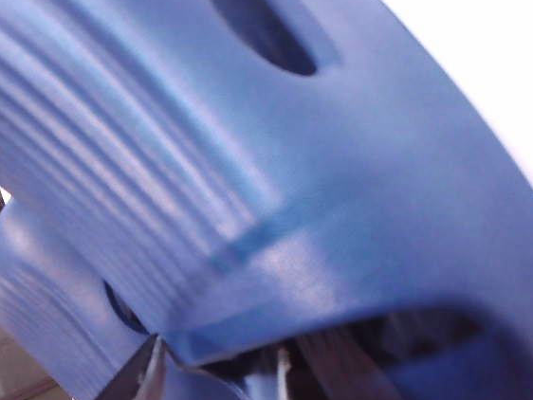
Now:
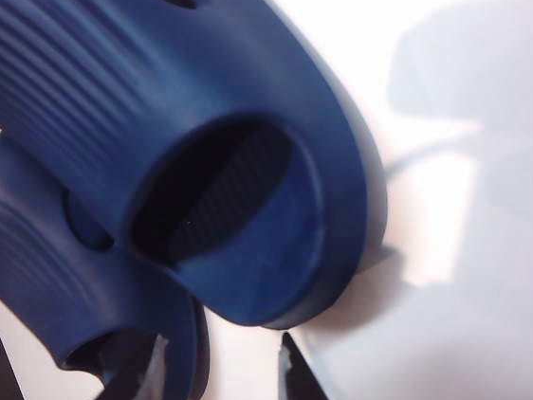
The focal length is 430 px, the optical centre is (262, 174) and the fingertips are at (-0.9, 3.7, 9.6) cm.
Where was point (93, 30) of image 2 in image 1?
[147, 123]
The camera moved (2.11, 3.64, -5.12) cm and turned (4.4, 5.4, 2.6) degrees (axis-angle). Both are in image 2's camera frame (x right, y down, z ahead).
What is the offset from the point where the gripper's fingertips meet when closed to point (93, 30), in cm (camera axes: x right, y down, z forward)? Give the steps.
Same point in image 1: (147, 123)
Lens distortion: small
Corrected for the turn = (147, 123) rotated by (-4.4, -5.4, -2.6) degrees = (102, 162)
Shift in y = 162 - 30 = 132 px
Pixels from centre = 162 - 174 = -12 px
Depth = (focal length · move down - pixels from centre · move ahead) / shift = (430 · 3.64 - (-12) · (-5.12)) / 132 = (1565.2 - 61.44) / 132 = 1503.76 / 132 = 11.4 cm
Right of the camera = (x - centre x) · depth / focal length = (93 - 262) · 11.4 / 430 = -4.5 cm
Down from the camera = (y - centre y) · depth / focal length = (30 - 174) · 11.4 / 430 = -3.8 cm
From the fingertips = (right, down, depth) - fingertips = (-4.5, -3.8, 11.4) - (-0.9, 3.7, 9.6) = (-3.6, -7.5, 1.8) cm
Would the fingertips close on that exact spot? no
